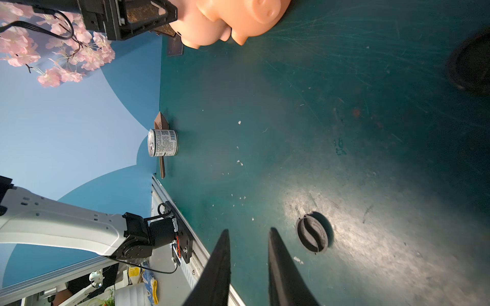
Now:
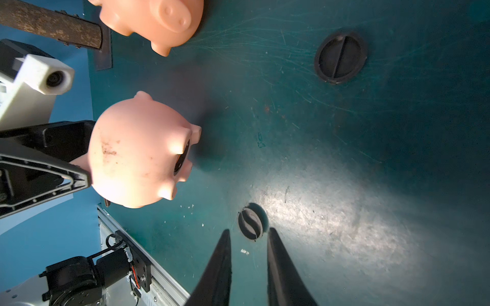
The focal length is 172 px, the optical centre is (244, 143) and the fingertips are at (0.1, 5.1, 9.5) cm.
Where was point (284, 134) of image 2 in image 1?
[378, 145]
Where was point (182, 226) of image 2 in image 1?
[230, 214]
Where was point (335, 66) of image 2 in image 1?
[486, 70]
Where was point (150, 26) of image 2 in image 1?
[238, 15]
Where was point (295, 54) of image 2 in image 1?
[412, 51]
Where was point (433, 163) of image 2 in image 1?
out of view
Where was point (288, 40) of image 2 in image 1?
[405, 34]
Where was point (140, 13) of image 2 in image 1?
[234, 2]
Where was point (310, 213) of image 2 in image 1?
[399, 244]
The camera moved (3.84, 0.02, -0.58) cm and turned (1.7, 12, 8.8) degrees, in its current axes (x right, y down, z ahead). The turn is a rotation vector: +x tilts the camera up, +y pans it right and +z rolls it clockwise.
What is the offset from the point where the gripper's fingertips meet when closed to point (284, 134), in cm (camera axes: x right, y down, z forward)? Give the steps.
Same point in image 1: (378, 145)
Lens distortion: small
With the camera's turn undone = (378, 145) rotated by (-1.7, -12, -8.8) degrees = (327, 134)
Parallax in x = 327 - 284 = 43 px
Pixels from centre = 327 - 244 = 83 px
Depth = (focal length * move right - pixels from centre * move ahead) / parallax = (172 * 3.84 - 83 * (-0.58)) / 43 = (660.48 - (-48.14)) / 43 = 708.62 / 43 = 16.5 cm
Right of the camera = (x - centre x) * depth / focal length = (284 - 244) * 16.5 / 172 = 3.8 cm
Down from the camera = (y - centre y) * depth / focal length = (134 - 143) * 16.5 / 172 = -0.9 cm
From the fingertips = (right, down, depth) - fingertips = (3.8, -0.9, 16.5) - (0.1, 5.1, 9.5) = (3.7, -6.0, 7.0) cm
Is that point where the fingertips would close? no
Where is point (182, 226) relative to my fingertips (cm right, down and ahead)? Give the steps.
Same point in image 1: (230, 214)
Lens distortion: small
With the camera's turn undone = (230, 214) rotated by (-1.7, -12, -8.8) degrees = (204, 227)
Parallax in x = 204 - 182 = 22 px
Pixels from centre = 204 - 244 = -40 px
Depth = (focal length * move right - pixels from centre * move ahead) / parallax = (172 * 3.84 - (-40) * (-0.58)) / 22 = (660.48 - 23.2) / 22 = 637.28 / 22 = 29.0 cm
Right of the camera ≈ -10.5 cm
Down from the camera ≈ 13.1 cm
From the fingertips = (right, down, depth) - fingertips = (-10.5, 13.1, 29.0) - (0.1, 5.1, 9.5) = (-10.6, 8.0, 19.5) cm
Is that point where the fingertips would close? no
